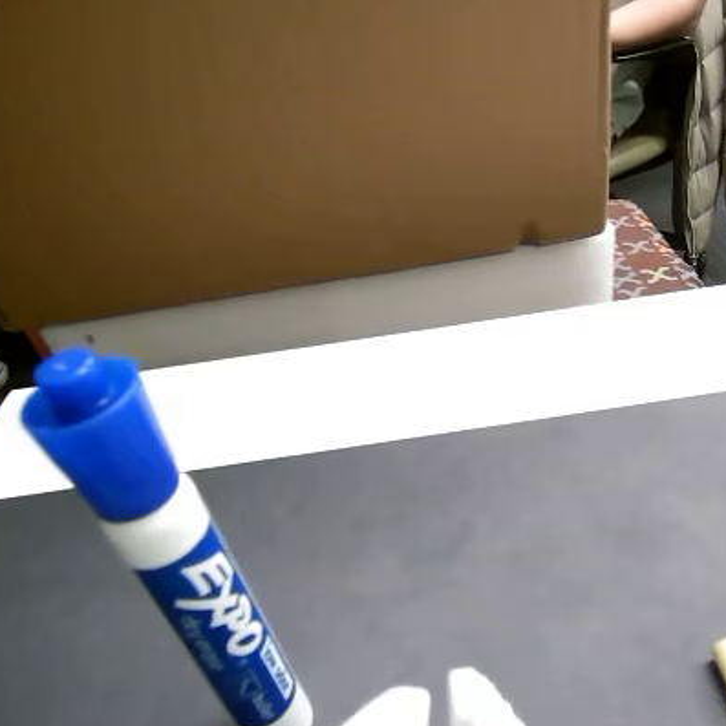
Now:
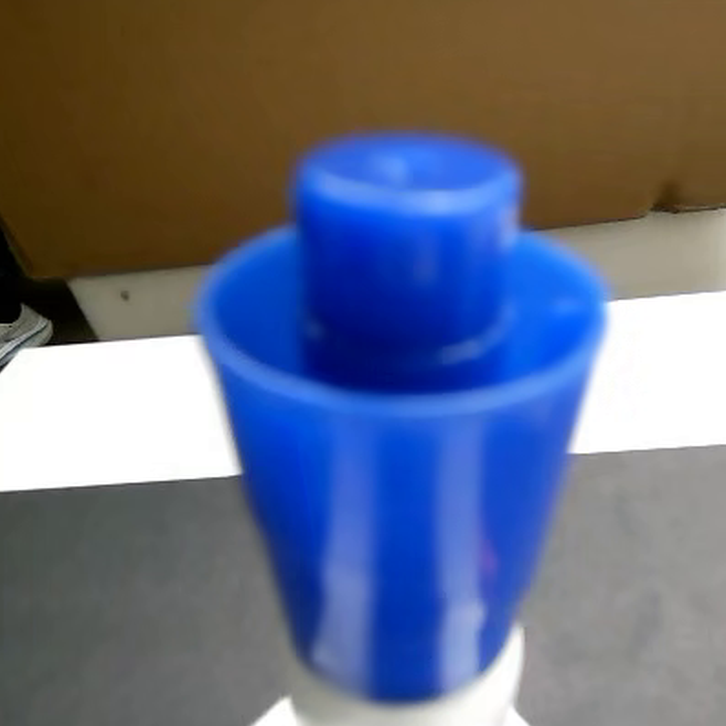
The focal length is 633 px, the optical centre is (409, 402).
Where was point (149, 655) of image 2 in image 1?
[134, 591]
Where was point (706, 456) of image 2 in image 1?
[513, 429]
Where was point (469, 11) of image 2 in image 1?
[353, 105]
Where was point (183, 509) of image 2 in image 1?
hidden
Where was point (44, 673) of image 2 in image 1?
[61, 610]
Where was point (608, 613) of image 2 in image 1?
[437, 532]
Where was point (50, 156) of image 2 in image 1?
[20, 230]
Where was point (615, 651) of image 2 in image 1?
[438, 554]
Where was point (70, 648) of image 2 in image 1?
[78, 593]
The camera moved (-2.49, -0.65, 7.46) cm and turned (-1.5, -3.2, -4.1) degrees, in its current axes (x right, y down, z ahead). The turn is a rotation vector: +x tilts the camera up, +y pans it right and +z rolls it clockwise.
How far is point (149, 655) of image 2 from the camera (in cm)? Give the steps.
Same point in image 1: (134, 591)
Lens distortion: small
With the camera's turn undone = (134, 591) rotated by (1.5, 3.2, 4.1) degrees = (165, 551)
Disparity in y = 551 - 655 = -104 px
Pixels from centre = 551 - 402 = 149 px
Depth = (focal length · move down - pixels from centre · move ahead) / disparity = (633 · (-0.65) - 149 · 7.46) / (-104) = (-411.45 - 1111.54) / (-104) = -1522.99 / (-104) = 14.6 cm
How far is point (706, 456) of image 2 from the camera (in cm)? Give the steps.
Same point in image 1: (513, 429)
Lens distortion: small
With the camera's turn undone = (513, 429) rotated by (1.5, 3.2, 4.1) degrees = (548, 421)
Disparity in x = 548 - 706 = -158 px
Pixels from centre = 548 - 409 = 139 px
Depth = (focal length · move right - pixels from centre · move ahead) / disparity = (633 · (-2.49) - 139 · 7.46) / (-158) = (-1576.17 - 1036.94) / (-158) = -2613.11 / (-158) = 16.5 cm
